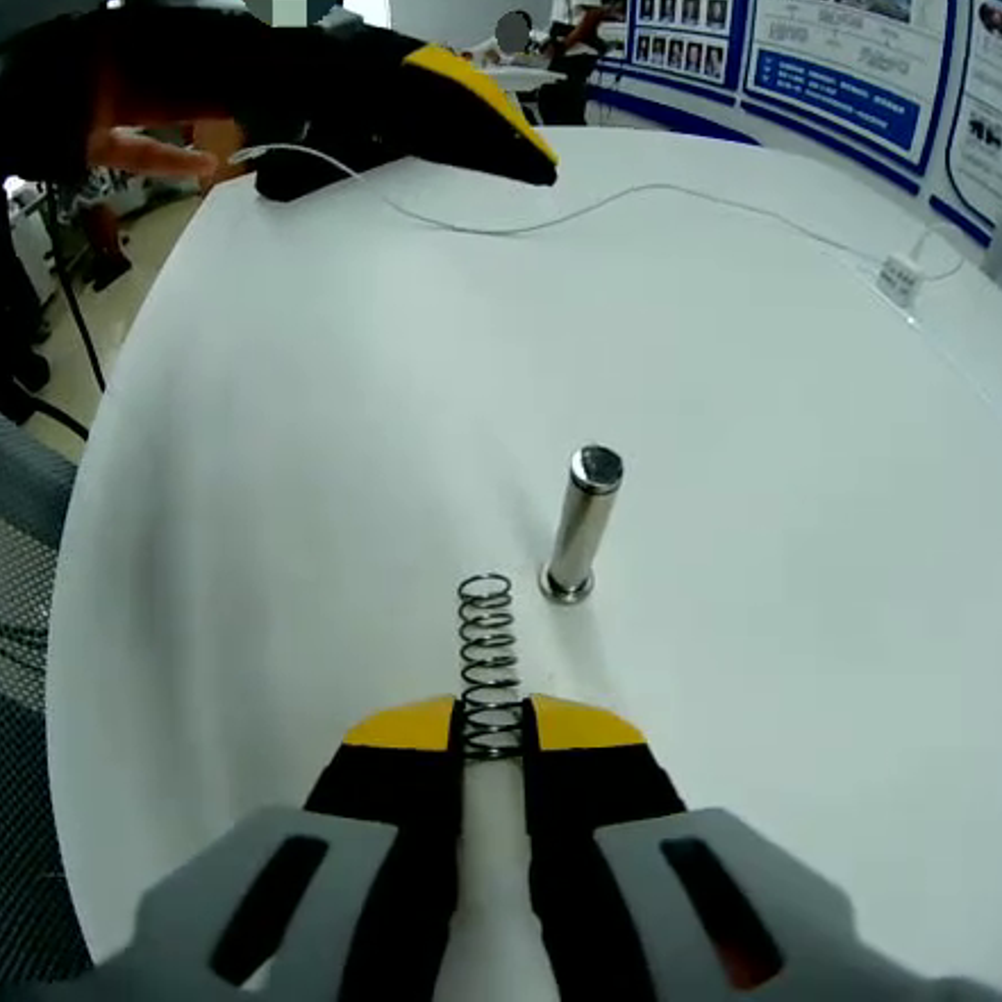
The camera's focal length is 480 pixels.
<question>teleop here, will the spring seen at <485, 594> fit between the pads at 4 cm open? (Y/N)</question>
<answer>Y</answer>
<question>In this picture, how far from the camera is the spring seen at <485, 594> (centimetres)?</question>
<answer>14.2</answer>
